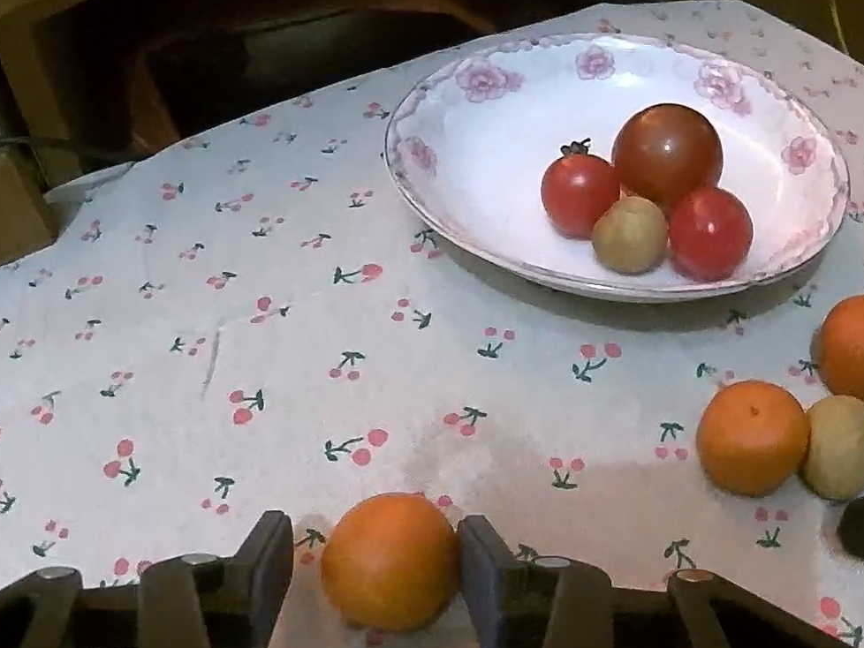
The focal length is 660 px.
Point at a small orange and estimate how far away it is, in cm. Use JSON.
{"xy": [390, 562], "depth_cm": 13.8}
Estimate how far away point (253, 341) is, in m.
0.227
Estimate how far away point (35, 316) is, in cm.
26.1
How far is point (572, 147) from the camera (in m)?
0.229
